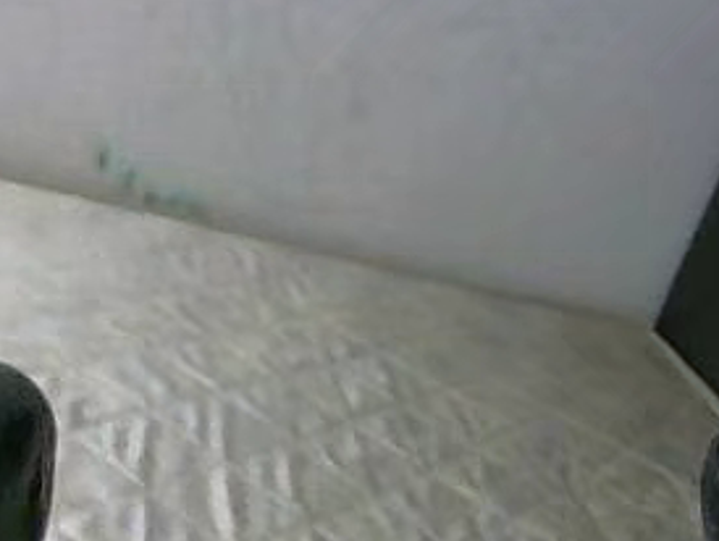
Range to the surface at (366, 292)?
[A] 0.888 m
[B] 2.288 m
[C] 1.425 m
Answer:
[C]
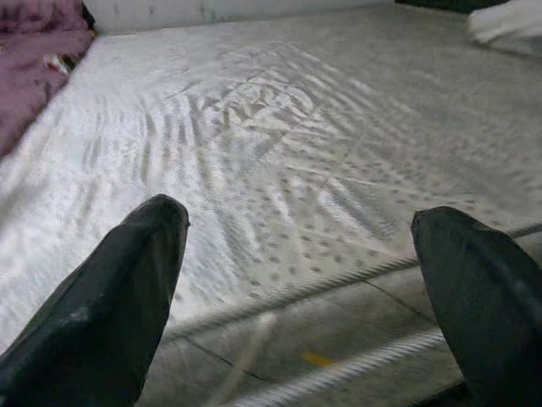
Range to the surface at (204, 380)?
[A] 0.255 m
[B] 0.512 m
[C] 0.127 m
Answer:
[A]
